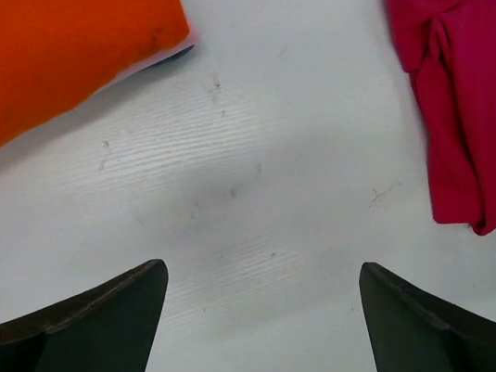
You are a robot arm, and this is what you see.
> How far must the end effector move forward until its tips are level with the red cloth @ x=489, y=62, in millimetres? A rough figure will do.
216 millimeters
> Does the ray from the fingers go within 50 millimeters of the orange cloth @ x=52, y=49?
no
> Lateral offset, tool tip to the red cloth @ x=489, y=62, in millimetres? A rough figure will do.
right 183 millimeters
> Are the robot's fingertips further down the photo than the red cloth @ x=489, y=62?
yes
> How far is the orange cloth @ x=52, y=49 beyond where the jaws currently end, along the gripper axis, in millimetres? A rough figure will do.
114 millimeters
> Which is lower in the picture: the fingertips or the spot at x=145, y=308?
the spot at x=145, y=308
